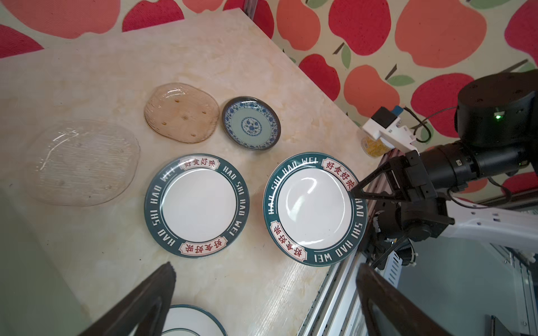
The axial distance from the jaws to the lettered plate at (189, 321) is 9.5 cm.
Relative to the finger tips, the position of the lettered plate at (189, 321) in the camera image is lower.
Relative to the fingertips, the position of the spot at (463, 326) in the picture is lower.
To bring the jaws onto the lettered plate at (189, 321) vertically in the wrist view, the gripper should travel 23.7 cm down.
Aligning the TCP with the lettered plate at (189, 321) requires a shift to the left.
